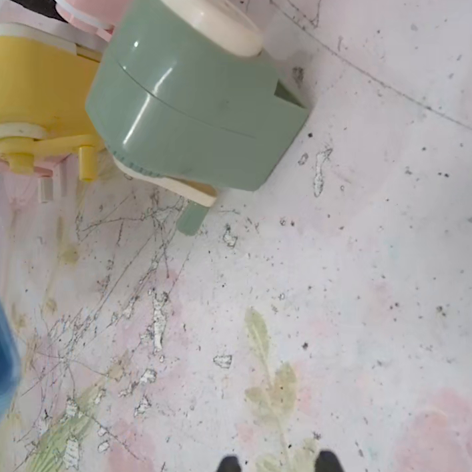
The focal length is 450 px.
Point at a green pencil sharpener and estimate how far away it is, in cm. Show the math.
Position in the image: (199, 117)
Opposite edges: (119, 24), (265, 178)
Size in pixels = √((265 - 119)² + (178 - 24)²) = 212 px
Physical size ≈ 9.1 cm
Distance from the camera = focal length · physical size / size in pixels = 450 · 9.1 / 212 = 19.3 cm
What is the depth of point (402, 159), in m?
0.187
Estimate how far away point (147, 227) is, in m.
0.302
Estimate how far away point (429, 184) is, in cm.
17.9
